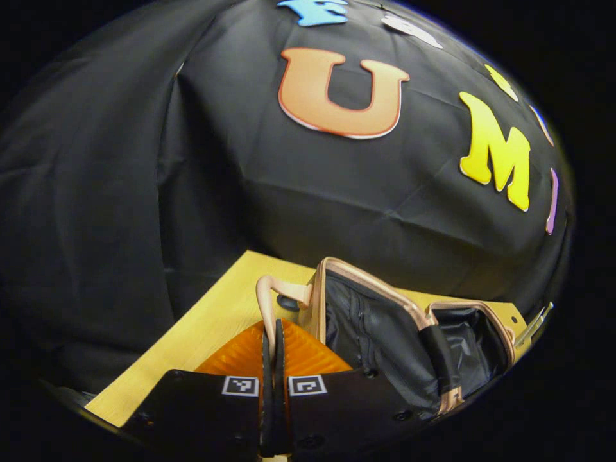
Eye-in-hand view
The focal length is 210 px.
Operator: Find the distance between the surface at (x=243, y=371) and the camera.
Robot: 6.6 centimeters
Operator: Between the surface at (x=276, y=125) and the surface at (x=305, y=115), what's the distance?
Robot: 5.9 centimeters
Operator: For the surface at (x=214, y=345) and the surface at (x=267, y=253), which is farther from the camera?
Robot: the surface at (x=267, y=253)
Operator: depth from camera for the surface at (x=147, y=244)
Robot: 33.0 centimeters
Operator: Please determine how far apart the surface at (x=147, y=244) and the surface at (x=243, y=371) are.
Robot: 40.8 centimeters
Operator: Let me know the depth of the surface at (x=305, y=115).
Robot: 33.3 centimeters
Operator: what's the real distance the surface at (x=214, y=345) to the surface at (x=267, y=253)
Robot: 28.2 centimeters
Operator: Please report the distance between the lens and the surface at (x=276, y=125).
Robot: 33.4 centimeters
